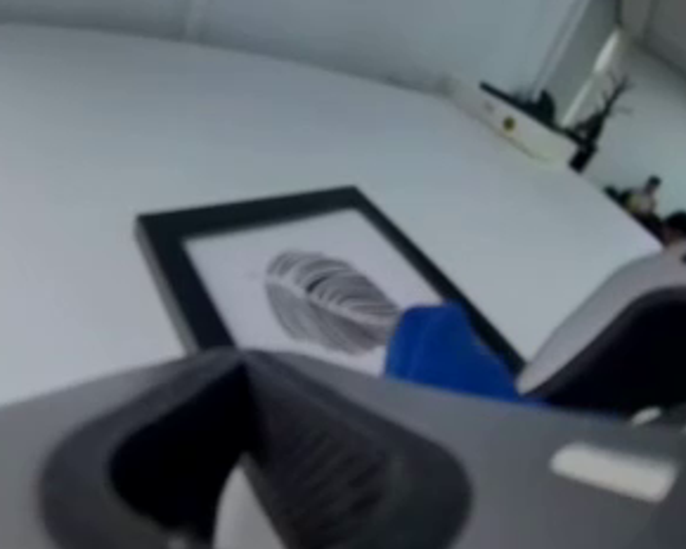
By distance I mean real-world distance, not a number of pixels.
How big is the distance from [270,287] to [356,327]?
0.042 meters

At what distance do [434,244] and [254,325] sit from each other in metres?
0.158

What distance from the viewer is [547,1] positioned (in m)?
1.030

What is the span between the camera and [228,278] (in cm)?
14.9

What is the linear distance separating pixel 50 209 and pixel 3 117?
0.322 feet

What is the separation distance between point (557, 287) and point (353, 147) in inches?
8.40

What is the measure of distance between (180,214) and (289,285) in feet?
0.201

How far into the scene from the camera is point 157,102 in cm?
22.9

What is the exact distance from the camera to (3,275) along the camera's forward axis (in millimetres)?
99

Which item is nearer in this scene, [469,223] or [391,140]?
[469,223]

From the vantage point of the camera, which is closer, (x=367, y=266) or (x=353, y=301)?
(x=353, y=301)

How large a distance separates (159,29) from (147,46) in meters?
0.087

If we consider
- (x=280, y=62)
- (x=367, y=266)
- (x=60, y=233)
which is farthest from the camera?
(x=280, y=62)

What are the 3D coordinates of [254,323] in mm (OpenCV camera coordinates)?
(-34, 20, 141)

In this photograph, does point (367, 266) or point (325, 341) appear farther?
point (367, 266)

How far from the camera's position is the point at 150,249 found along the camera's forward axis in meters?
0.134

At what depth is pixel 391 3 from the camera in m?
0.570

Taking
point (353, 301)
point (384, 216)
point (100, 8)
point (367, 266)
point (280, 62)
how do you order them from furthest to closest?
1. point (280, 62)
2. point (100, 8)
3. point (384, 216)
4. point (367, 266)
5. point (353, 301)

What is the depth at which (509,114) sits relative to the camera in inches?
28.21

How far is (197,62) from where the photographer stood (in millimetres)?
322

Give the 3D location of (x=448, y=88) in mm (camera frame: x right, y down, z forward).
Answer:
(274, -427, 800)

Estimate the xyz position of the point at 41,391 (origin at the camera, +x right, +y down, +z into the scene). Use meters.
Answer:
(-0.089, 0.043, 0.088)

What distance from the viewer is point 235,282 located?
0.488ft
